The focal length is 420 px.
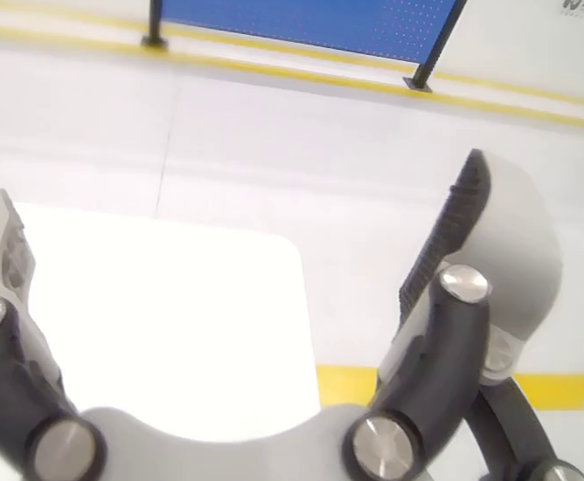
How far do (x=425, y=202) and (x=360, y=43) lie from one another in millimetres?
994

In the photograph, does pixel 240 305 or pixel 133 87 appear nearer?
pixel 240 305

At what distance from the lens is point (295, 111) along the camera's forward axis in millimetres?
1800

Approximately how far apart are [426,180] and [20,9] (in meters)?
2.03

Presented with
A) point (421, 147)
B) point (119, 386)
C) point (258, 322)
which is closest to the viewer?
point (119, 386)

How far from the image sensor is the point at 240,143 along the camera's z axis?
157.2cm

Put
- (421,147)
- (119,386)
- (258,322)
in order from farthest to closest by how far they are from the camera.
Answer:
(421,147)
(258,322)
(119,386)

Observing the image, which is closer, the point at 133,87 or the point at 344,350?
the point at 344,350

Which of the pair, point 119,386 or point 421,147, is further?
point 421,147

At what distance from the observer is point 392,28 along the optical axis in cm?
204.2

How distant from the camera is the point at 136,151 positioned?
4.634ft

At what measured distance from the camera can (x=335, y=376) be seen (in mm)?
1140

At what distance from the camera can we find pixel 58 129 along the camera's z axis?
137.9cm

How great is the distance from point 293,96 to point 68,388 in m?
1.72

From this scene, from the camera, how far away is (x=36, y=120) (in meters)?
1.38

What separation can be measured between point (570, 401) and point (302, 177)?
1.00 m

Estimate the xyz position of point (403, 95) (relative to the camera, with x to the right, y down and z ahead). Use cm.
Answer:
(56.4, -73.1, 209.8)

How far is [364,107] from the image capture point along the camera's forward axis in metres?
1.95

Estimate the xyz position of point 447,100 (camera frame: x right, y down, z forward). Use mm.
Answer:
(798, -717, 2156)

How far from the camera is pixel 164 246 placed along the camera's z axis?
45.2cm

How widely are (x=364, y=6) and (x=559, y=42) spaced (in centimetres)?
114.1

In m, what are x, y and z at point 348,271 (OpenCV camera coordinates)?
(0.167, 0.087, 1.336)

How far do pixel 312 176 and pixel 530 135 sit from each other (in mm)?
1286
